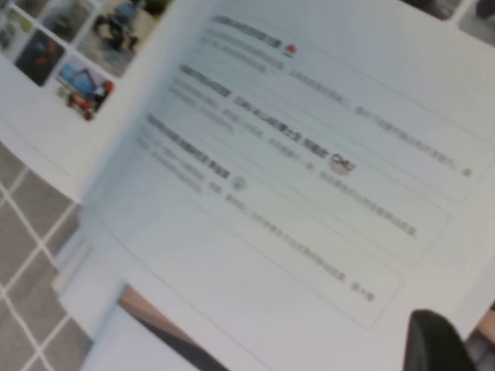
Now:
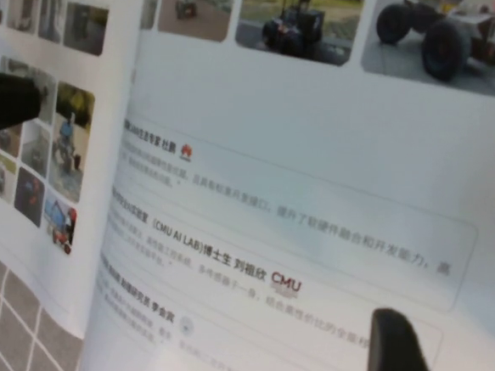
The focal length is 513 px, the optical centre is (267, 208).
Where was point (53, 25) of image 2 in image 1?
out of view
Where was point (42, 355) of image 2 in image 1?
[11, 213]
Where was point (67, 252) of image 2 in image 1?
[87, 118]
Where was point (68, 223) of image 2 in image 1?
[99, 93]
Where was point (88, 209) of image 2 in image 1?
[126, 85]
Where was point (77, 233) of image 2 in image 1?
[109, 103]
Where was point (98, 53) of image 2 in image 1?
out of view
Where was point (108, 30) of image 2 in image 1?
out of view
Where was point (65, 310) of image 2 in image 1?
[65, 170]
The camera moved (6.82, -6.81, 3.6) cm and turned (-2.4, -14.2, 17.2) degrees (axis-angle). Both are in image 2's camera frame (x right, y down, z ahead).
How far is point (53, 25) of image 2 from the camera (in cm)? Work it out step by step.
In image 1: out of view, so can't triangulate
Depth ≈ 28.9 cm
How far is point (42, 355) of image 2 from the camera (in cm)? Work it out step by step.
In image 1: (11, 213)
Lens distortion: small
Without the rotation = (11, 213) rotated by (2.4, 14.2, -17.2) degrees = (162, 243)
Parallax in x = 162 - 42 = 120 px
Pixels from centre = 162 - 267 = -105 px
Depth = (focal length · move right - pixels from centre · move ahead) / parallax = (513 · 6.82 - (-105) · 3.6) / 120 = (3498.66 - (-378)) / 120 = 3876.66 / 120 = 32.3 cm
